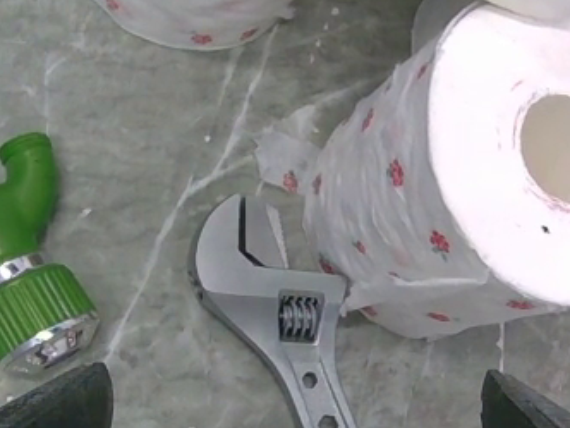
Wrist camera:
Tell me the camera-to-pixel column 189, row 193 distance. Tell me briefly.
32.6 cm.
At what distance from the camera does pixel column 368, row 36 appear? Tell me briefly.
That's 37.6 cm.
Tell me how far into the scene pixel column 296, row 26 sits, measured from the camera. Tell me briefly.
Approximately 36.4 cm.
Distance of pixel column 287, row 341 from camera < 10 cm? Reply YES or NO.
NO
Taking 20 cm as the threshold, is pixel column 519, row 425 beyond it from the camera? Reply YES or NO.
NO
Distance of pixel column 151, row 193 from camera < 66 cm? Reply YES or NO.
YES
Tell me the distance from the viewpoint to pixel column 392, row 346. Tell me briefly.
The camera is 33.9 cm from pixel column 392, row 346.
